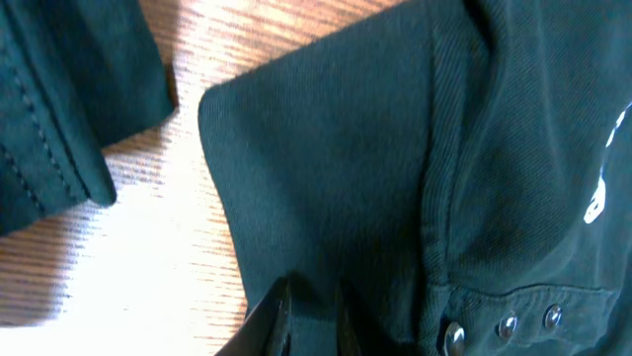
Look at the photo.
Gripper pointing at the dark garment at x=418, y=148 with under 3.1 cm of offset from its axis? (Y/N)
N
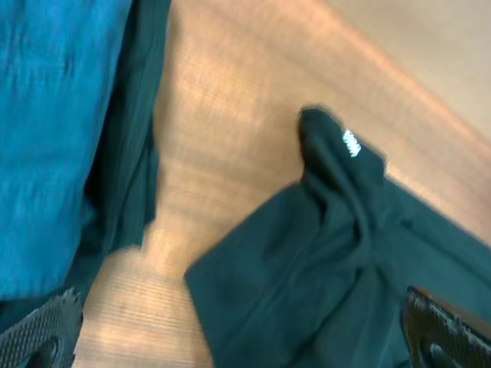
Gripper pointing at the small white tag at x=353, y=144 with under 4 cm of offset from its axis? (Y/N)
N
